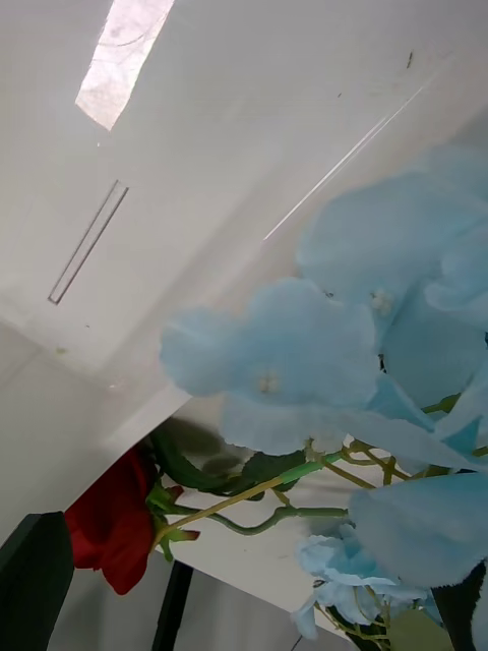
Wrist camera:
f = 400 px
> Given the spot at (x=201, y=38) and the spot at (x=120, y=476), return the one closer to the camera.
spot at (x=201, y=38)
> What's the range from the camera to the spot at (x=204, y=408) (centimetres)?
22.8
> Is the spot at (x=129, y=545) or is the spot at (x=122, y=146) the farther one from the camera?
spot at (x=129, y=545)
> The spot at (x=199, y=259) closer than the spot at (x=109, y=471)?
yes
> Estimate the real-world distance between the spot at (x=122, y=146) and the spot at (x=129, y=545). Give it in centimetres.
21.0
